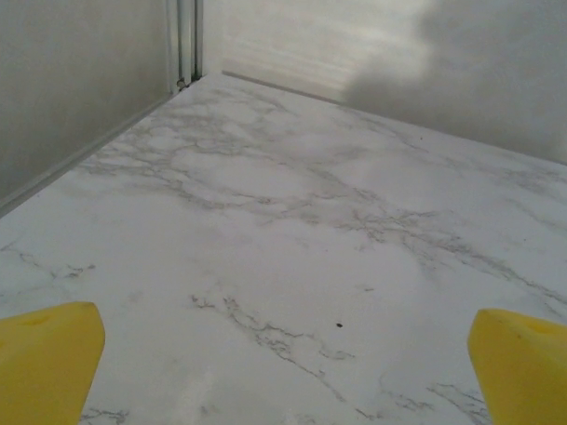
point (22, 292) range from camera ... 20 centimetres.
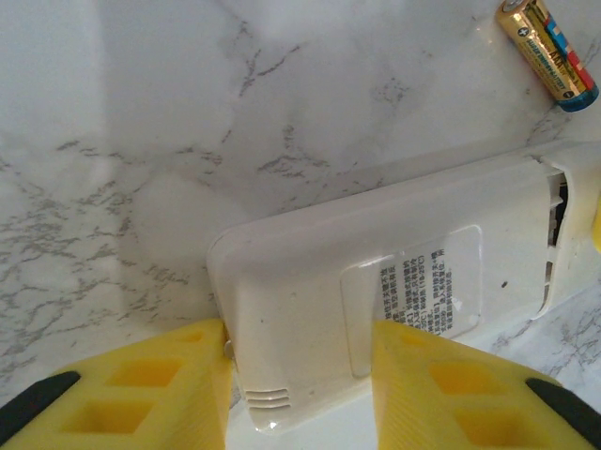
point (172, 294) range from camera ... 9 centimetres.
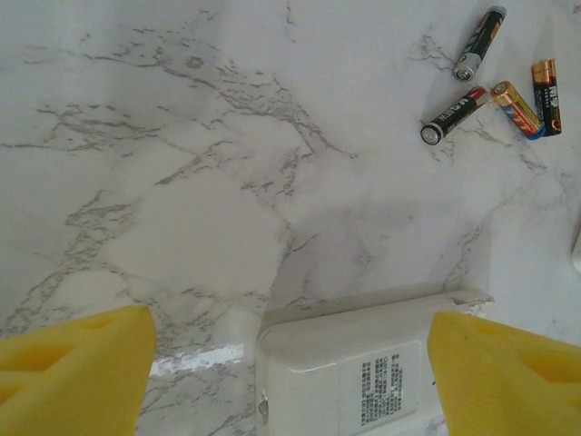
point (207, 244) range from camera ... 12 centimetres.
